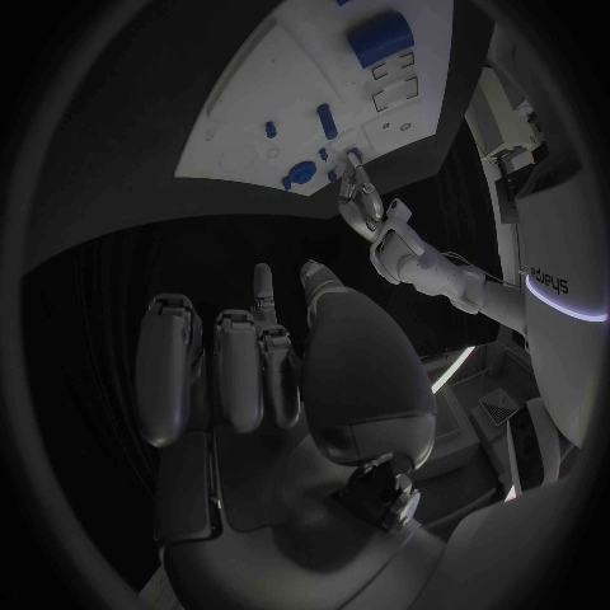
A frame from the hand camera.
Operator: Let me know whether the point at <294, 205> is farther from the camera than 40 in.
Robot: no
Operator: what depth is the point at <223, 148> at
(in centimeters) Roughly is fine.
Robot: roughly 19 cm
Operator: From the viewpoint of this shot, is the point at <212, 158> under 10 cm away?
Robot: no
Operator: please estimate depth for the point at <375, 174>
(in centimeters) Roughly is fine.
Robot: roughly 44 cm
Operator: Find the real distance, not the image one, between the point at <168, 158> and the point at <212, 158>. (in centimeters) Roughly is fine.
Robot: roughly 7 cm
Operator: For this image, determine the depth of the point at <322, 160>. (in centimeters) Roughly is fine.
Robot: roughly 31 cm
